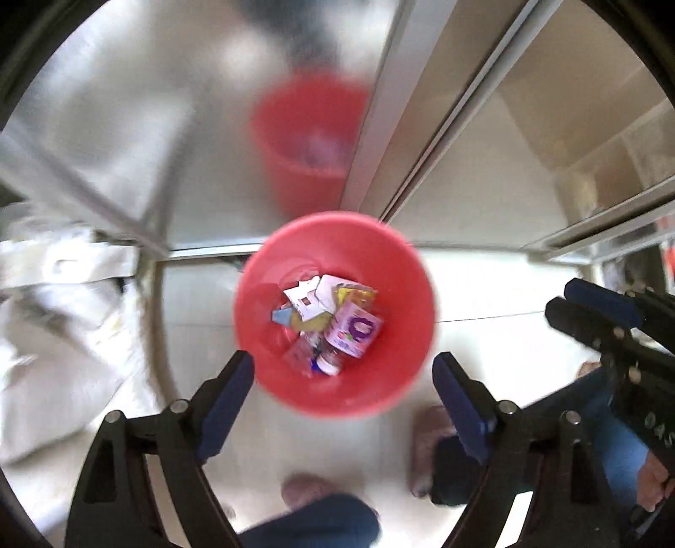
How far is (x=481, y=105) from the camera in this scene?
10.0 centimetres

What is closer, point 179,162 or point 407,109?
point 407,109

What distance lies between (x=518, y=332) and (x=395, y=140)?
502 mm

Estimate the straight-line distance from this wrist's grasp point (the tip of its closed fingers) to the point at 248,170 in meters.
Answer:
0.14

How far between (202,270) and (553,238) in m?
0.61

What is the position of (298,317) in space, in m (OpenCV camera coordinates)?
(-0.056, 0.045, 0.331)

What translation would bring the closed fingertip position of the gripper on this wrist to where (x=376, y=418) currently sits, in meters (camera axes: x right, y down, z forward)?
(0.058, 0.187, 0.246)

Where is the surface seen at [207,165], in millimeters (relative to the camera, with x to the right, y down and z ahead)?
(-96, -84, 153)

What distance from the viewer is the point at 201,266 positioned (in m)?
0.40

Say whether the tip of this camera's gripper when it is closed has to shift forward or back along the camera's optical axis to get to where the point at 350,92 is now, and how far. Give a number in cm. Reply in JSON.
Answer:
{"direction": "back", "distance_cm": 2.7}

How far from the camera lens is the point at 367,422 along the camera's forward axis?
1.229 feet

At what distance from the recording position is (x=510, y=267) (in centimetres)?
48.2

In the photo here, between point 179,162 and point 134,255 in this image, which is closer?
point 179,162

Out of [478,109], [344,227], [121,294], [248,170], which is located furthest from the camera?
[121,294]

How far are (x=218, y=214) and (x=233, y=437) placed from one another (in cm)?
33.3

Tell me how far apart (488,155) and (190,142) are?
20.4 cm

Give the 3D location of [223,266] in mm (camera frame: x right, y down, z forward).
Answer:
(-202, -28, 409)

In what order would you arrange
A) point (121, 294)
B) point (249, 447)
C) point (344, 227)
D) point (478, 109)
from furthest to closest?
point (249, 447), point (121, 294), point (344, 227), point (478, 109)

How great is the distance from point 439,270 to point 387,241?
0.26 m

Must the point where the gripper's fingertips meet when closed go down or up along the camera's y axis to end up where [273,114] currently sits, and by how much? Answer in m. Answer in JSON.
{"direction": "up", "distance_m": 0.126}

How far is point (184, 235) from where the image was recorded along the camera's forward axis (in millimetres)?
271

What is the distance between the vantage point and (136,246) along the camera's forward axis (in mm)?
274

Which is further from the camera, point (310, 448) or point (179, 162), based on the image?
point (310, 448)

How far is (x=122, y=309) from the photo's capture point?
275 mm

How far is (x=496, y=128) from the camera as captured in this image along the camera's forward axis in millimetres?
118

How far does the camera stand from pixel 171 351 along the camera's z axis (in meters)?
0.37

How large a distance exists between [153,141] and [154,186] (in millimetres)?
62
